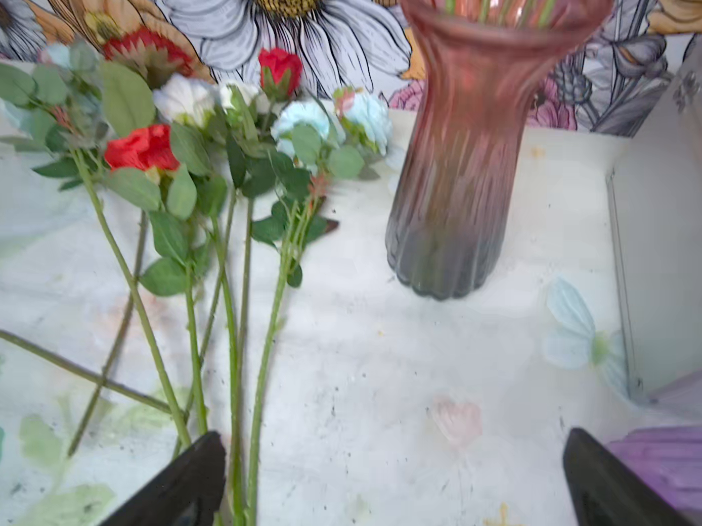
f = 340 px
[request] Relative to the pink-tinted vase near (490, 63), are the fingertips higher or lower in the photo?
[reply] Lower.
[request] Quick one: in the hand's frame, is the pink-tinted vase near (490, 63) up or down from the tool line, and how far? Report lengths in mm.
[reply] 90 millimetres up.
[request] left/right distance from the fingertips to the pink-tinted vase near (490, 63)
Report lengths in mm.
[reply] 41 millimetres to the right.
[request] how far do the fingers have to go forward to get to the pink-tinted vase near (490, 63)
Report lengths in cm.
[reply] 10.1 centimetres.
